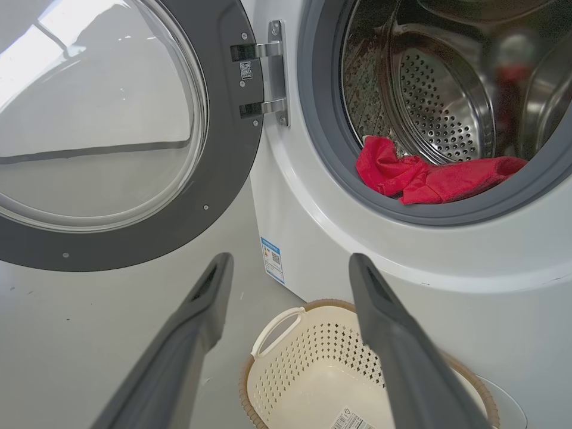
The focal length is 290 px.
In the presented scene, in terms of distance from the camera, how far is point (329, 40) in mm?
395

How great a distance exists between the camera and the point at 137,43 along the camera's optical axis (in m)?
0.328

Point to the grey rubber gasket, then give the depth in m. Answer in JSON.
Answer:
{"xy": [329, 149], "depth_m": 0.437}

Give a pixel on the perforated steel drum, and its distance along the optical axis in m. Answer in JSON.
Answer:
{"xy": [436, 113], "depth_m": 0.628}

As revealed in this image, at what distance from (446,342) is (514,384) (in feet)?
0.275

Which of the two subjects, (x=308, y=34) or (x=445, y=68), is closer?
(x=308, y=34)

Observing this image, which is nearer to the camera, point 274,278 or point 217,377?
point 217,377

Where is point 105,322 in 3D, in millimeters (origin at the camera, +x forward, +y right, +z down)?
(626, -402, 239)

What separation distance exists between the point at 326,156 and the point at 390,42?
0.374m

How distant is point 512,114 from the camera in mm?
528

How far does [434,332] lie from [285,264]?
303mm

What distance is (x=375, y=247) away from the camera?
43.3 centimetres

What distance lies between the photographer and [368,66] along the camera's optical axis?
0.609 metres

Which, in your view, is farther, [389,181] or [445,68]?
[445,68]

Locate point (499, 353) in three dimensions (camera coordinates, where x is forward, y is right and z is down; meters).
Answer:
(0.333, 0.254, 0.164)

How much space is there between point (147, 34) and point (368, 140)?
0.310m

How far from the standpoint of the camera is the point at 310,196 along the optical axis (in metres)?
0.490

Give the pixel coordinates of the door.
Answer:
(62, 120)

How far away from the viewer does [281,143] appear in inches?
19.22

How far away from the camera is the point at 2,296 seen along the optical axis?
65.8 centimetres
